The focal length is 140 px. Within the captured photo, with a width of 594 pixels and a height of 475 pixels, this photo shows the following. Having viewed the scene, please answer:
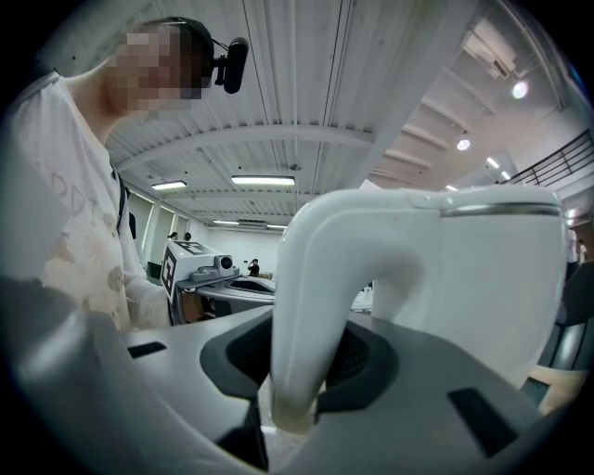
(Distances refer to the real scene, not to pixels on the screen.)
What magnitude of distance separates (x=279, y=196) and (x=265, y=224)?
216.0 centimetres

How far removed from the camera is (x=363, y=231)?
0.066 m

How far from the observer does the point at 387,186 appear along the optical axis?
678.1 cm

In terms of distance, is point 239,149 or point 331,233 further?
point 239,149

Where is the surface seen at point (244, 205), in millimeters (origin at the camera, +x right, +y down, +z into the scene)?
(-1838, -1072, 4427)

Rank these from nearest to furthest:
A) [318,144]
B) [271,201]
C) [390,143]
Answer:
1. [390,143]
2. [318,144]
3. [271,201]

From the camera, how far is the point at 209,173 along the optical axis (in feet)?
8.701

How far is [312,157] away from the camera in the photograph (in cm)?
218.8

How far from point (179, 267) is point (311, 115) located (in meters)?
2.047

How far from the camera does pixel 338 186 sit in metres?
2.952

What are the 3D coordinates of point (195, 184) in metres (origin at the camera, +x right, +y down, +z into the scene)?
(-2.791, -1.433, 3.111)

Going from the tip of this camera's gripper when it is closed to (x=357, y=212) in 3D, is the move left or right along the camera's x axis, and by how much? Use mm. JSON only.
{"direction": "right", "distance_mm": 36}

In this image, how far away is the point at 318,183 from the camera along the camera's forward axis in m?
2.928

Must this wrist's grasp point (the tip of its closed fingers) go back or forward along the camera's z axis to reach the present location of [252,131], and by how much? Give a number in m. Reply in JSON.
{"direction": "forward", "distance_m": 1.445}

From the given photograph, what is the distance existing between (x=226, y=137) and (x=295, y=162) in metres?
1.200

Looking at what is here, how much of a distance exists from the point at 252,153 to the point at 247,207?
8.652 ft

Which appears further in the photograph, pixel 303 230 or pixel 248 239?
pixel 248 239

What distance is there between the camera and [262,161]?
2350 millimetres

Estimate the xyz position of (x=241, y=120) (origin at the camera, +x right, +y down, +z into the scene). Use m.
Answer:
(-0.774, -1.571, 1.468)

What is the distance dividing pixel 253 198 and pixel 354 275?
379.4cm

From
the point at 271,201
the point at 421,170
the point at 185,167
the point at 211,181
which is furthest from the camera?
the point at 421,170

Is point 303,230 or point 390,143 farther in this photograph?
point 390,143

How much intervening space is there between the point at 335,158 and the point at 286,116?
1064 millimetres

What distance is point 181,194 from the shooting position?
3595 millimetres

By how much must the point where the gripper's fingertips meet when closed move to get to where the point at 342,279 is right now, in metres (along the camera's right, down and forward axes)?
(0.029, -0.032, -0.040)

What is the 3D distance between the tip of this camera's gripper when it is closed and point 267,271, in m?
5.583

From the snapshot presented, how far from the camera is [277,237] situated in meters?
5.513
